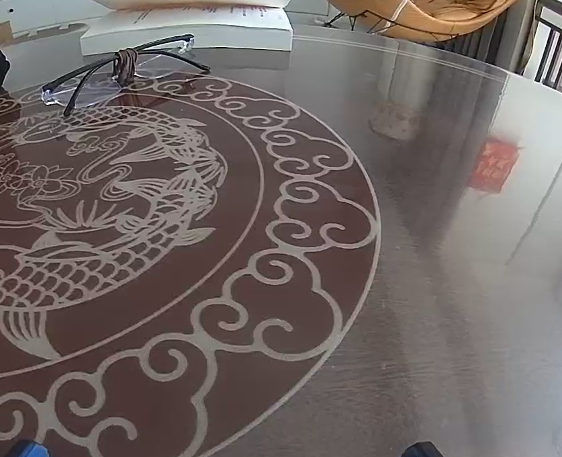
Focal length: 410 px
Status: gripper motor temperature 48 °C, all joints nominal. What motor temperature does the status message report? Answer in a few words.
48 °C
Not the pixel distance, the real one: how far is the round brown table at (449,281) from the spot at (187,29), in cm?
33.1
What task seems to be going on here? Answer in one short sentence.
No clear task is under way; the gripper is just held over a tabletop.
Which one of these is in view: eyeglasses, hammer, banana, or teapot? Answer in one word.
Eyeglasses
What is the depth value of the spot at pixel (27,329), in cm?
12.6
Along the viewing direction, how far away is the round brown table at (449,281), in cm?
16.9
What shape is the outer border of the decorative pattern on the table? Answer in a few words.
Round, like a circle
